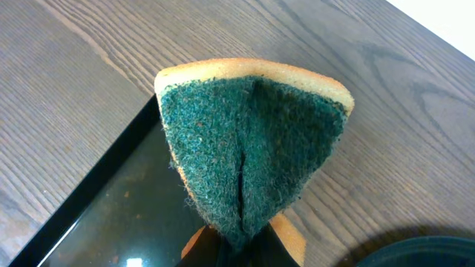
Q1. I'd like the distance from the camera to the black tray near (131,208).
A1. around 27.6 cm

